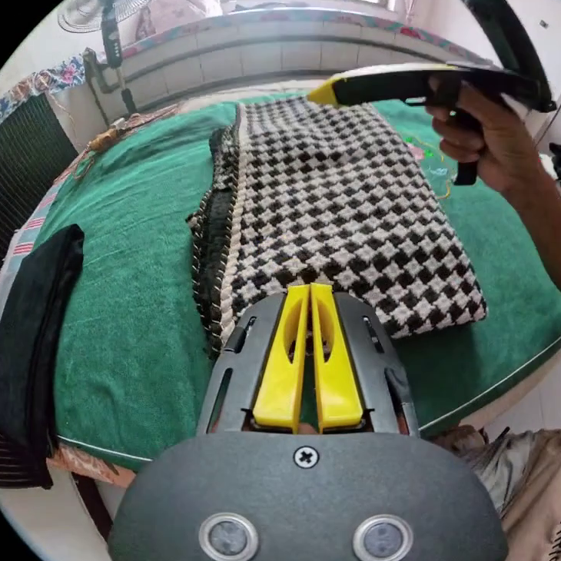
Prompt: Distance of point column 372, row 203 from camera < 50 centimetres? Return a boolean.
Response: true

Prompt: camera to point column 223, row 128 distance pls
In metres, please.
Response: About 0.328 metres from the camera.

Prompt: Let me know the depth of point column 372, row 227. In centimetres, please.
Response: Around 20.6 centimetres.

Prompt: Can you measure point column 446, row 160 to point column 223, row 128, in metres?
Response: Estimated: 0.434 metres.

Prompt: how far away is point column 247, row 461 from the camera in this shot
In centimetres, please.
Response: Looks like 4.4 centimetres.

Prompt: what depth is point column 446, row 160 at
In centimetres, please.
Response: Roughly 31.4 centimetres from the viewpoint.

